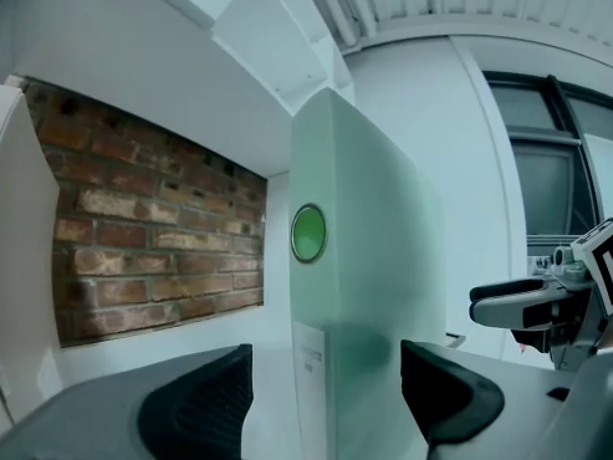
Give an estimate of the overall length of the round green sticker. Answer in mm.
25mm.
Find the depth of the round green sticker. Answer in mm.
78mm.
